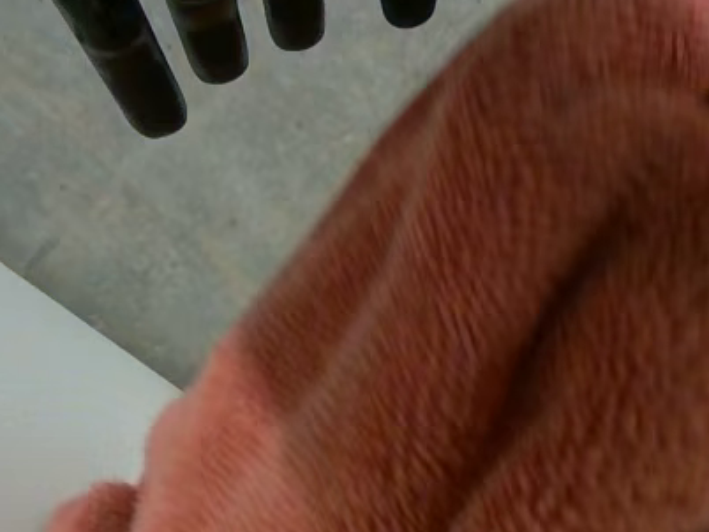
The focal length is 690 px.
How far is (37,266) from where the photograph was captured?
1.598ft

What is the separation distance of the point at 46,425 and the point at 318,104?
28.9 centimetres

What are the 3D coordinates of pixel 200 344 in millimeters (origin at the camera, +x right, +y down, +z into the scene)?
(-112, 58, 519)

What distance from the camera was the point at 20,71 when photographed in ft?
1.526

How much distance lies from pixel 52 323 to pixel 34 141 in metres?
0.121

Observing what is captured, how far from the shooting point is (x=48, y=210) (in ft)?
1.583

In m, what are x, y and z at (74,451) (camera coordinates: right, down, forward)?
(-0.121, 0.082, 0.312)

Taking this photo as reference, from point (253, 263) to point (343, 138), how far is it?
0.113m

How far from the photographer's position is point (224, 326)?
1.710 ft

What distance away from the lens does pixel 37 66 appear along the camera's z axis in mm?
467

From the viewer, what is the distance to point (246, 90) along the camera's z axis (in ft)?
1.632

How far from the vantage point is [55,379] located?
14.57 inches

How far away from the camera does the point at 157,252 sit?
50.2 cm

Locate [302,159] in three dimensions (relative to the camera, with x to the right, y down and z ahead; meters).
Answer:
(-0.037, -0.077, 0.514)

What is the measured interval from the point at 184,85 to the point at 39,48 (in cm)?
8.9

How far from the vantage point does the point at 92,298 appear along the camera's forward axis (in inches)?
19.60

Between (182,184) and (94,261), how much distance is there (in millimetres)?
80

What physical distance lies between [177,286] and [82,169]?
9.9 centimetres
